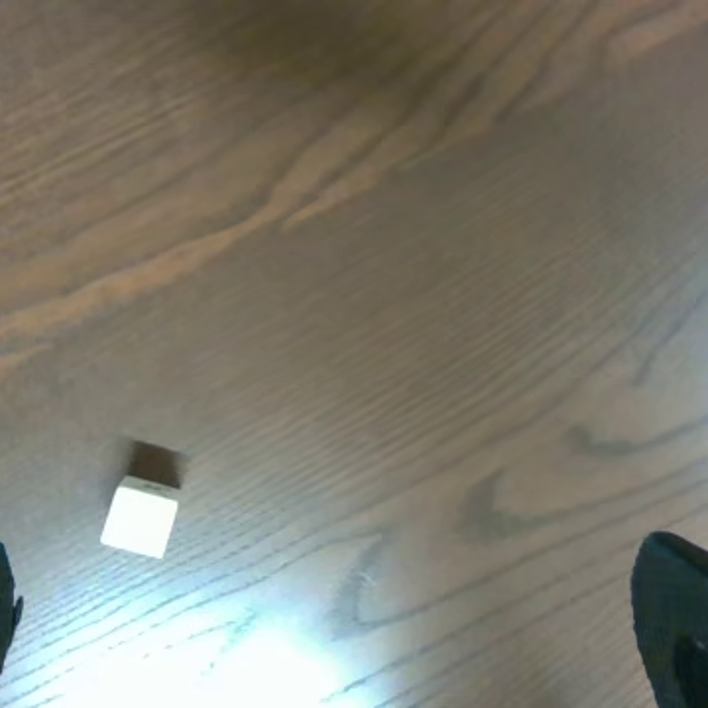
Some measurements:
Please tell me the depth of the white block @ column 146, row 508 as seen from the camera. Tell me briefly. The estimated depth of the white block @ column 146, row 508 from the camera is 31.4 centimeters.
The white block @ column 146, row 508 is to the right of the end effector, true? True or false? false
